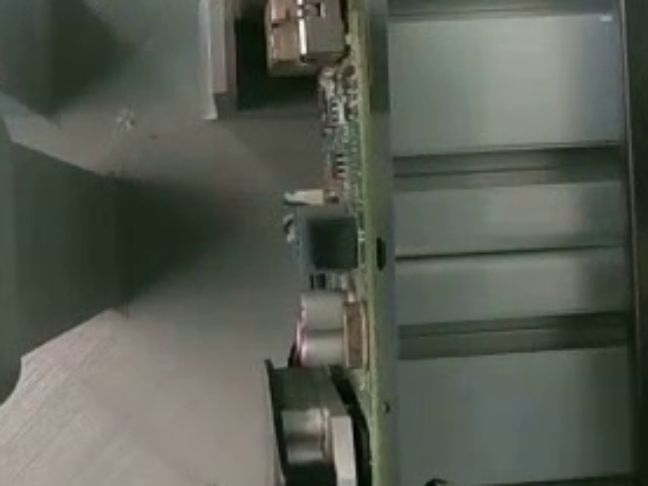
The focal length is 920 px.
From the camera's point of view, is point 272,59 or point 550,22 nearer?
point 272,59

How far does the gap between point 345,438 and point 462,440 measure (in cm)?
9.0

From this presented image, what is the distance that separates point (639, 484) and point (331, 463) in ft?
0.348

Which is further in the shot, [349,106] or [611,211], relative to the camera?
[611,211]

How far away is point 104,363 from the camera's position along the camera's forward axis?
0.688 feet

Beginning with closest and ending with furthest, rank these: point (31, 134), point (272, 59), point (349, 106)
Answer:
point (349, 106), point (272, 59), point (31, 134)

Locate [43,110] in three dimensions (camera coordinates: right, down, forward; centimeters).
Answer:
(-6.2, -2.9, 20.1)

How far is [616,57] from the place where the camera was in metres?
0.218

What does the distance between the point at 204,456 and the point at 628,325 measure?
10.3 centimetres

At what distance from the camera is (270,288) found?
213 millimetres

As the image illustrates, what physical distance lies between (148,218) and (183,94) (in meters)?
0.029

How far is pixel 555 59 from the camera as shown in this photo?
8.63 inches

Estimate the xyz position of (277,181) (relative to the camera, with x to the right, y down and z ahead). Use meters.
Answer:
(-0.011, -0.014, 0.212)

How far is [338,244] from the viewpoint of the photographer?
5.33 inches

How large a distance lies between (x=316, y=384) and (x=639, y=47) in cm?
11.1

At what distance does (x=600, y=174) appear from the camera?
22.0 cm

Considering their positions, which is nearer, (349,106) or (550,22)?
(349,106)

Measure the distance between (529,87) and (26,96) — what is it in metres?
0.114

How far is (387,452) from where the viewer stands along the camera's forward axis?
0.140 meters

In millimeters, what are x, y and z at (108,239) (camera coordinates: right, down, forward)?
(-45, -1, 190)

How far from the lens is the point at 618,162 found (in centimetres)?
21.6

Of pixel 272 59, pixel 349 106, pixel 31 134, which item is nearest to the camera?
pixel 349 106

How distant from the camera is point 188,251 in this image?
0.211 m
